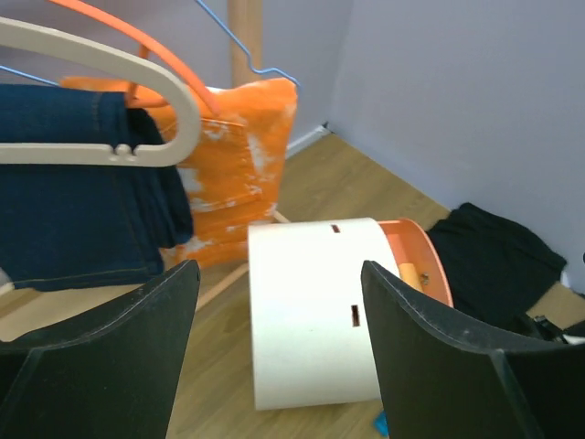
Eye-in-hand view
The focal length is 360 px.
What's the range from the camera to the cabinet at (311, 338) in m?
Roughly 0.366 meters.
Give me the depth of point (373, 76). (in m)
Roughly 0.831 meters.
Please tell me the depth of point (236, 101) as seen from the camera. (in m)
Roughly 0.421 meters.
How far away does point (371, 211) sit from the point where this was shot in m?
Roughly 0.796 meters.
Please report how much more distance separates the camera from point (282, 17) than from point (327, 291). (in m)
Roughly 0.273 meters.
